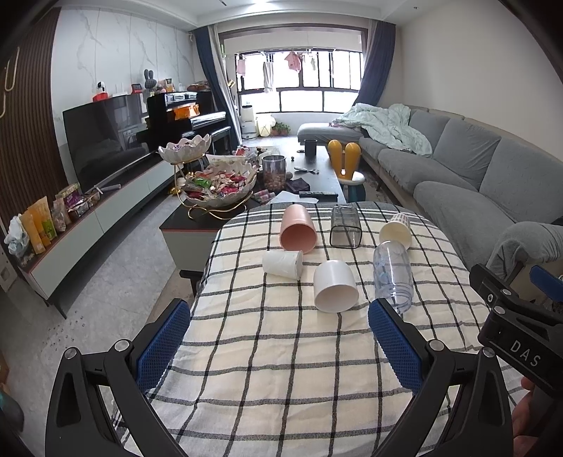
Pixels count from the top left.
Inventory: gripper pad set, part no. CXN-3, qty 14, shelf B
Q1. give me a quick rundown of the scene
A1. A living room seen from above a table with a checked cloth, with several cups and a clear container on it. There's a TV on a low cabinet to the left, a long sofa to the right and a window at the back. Black gripper parts show along the bottom and right edges.

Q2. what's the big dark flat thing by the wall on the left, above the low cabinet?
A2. It's a television.

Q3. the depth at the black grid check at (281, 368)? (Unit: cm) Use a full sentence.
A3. The black grid check at (281, 368) has a depth from the camera of 25.2 cm.

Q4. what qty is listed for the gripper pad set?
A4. 14

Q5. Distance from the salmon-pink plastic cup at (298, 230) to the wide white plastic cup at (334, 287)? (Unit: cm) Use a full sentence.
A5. The Euclidean distance from the wide white plastic cup at (334, 287) to the salmon-pink plastic cup at (298, 230) measures 17.2 cm.

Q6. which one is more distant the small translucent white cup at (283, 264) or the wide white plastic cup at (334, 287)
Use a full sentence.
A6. Of the small translucent white cup at (283, 264) and the wide white plastic cup at (334, 287), the one with the larger depth is the small translucent white cup.

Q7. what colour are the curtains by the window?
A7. They are dark blue.

